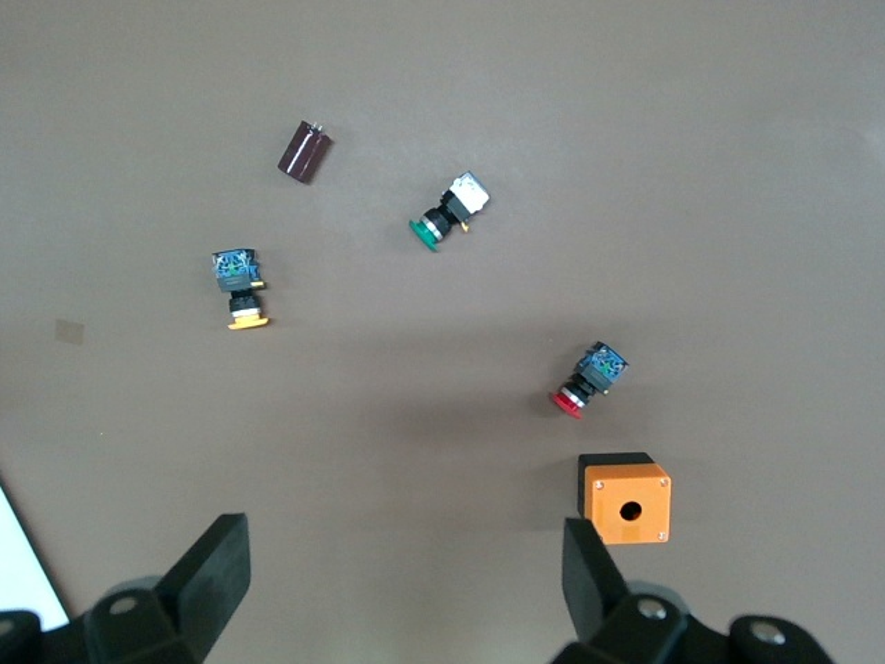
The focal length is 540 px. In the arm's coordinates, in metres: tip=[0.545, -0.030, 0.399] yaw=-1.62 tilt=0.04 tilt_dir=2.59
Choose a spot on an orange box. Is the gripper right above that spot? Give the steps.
Orange box: at (625, 490)
Going straight down, the gripper lands at: (439, 333)
Gap right in the picture ≈ 0.182 m
Gap up in the picture ≈ -0.149 m
Picture right, in the arm's axes = (cos(yaw), sin(yaw)) = (cos(-1.62), sin(-1.62)) = (-0.049, -0.999)
Picture up, in the arm's axes = (-sin(yaw), cos(yaw)) = (0.999, -0.049)
Move = gap right × picture right + gap up × picture up = 0.182 × (-0.049, -0.999) + (-0.149) × (0.999, -0.049) = (-0.158, -0.175) m
New position = tip + move = (0.545, -0.030) + (-0.158, -0.175) = (0.387, -0.205) m
Length of the move = √((-0.158)² + (-0.175)²) = 0.236 m
Lined up (within 0.02 m)? 0.236 ≥ 0.02, so no
